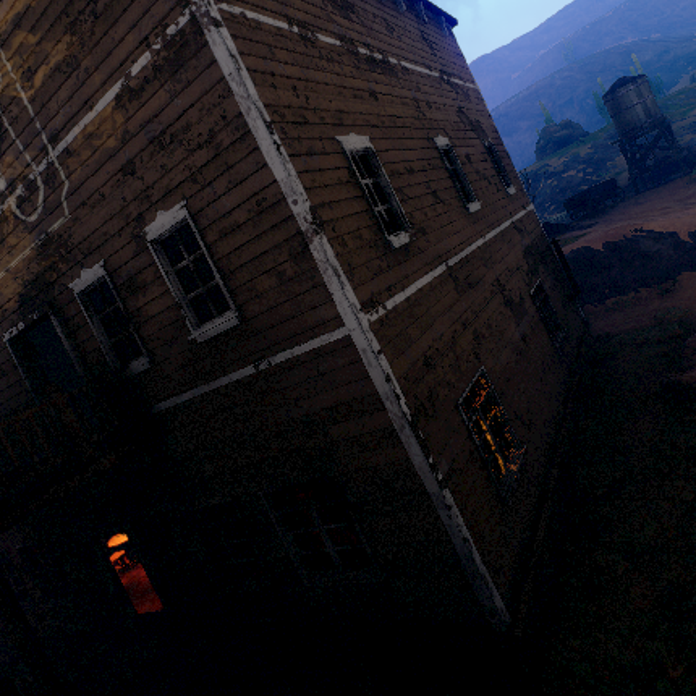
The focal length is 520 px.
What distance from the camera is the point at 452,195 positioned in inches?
392

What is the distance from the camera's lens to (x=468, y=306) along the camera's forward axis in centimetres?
873

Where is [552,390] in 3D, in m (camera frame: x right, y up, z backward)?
(4.33, -0.87, -11.02)

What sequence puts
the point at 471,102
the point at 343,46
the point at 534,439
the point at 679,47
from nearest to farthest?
1. the point at 343,46
2. the point at 534,439
3. the point at 471,102
4. the point at 679,47

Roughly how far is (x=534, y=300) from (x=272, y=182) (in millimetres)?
8792

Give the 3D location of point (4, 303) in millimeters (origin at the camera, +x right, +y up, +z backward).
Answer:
(-6100, 817, -9221)

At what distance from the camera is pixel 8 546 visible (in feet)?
40.7

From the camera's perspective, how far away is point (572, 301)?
51.2ft

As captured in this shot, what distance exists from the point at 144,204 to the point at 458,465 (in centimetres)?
536

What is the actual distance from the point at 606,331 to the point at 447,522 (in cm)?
1409

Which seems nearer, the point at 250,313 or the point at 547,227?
the point at 250,313

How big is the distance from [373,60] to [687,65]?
245ft

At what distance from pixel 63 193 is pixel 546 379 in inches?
374

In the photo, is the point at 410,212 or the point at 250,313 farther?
the point at 410,212

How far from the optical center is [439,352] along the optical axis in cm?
735

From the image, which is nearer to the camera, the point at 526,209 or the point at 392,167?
the point at 392,167

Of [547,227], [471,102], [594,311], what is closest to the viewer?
[471,102]

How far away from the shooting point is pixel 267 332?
21.6ft

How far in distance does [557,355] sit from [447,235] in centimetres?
503

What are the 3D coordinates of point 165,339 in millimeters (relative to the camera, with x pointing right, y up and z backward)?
(-2625, 151, -7527)

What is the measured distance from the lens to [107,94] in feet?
21.2

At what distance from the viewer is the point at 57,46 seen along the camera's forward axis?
21.8ft

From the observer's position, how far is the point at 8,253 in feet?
28.5
